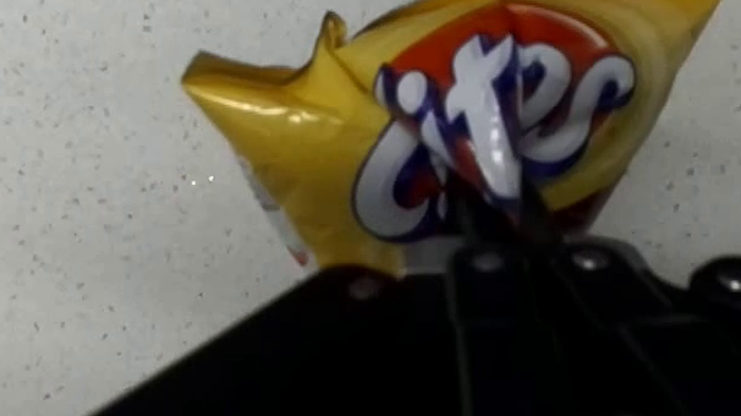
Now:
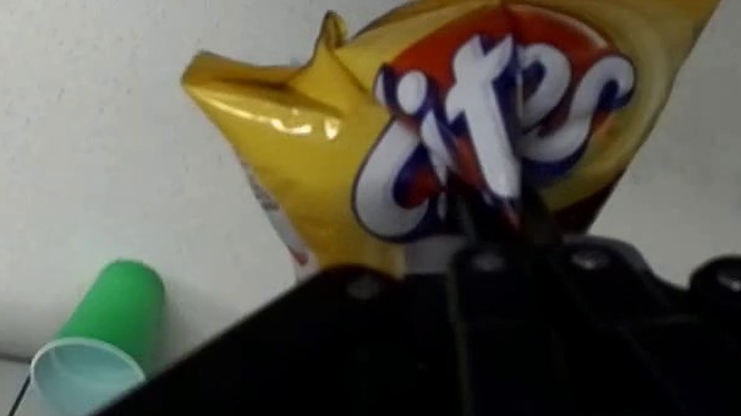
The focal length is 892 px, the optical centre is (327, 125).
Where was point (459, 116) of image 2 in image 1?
moved
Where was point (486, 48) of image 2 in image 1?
moved
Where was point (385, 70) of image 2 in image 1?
moved
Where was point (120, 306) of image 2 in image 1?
out of view
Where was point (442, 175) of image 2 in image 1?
moved
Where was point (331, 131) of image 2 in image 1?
moved
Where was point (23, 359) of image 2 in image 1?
out of view
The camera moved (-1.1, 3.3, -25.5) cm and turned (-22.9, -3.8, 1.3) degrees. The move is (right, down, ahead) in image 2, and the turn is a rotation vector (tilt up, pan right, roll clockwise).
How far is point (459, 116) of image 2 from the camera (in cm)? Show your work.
Match in image 1: it moved, so can't triangulate
Estimated depth ≈ 15.6 cm
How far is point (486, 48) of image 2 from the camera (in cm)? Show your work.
Match in image 1: it moved, so can't triangulate
Estimated depth ≈ 15.5 cm
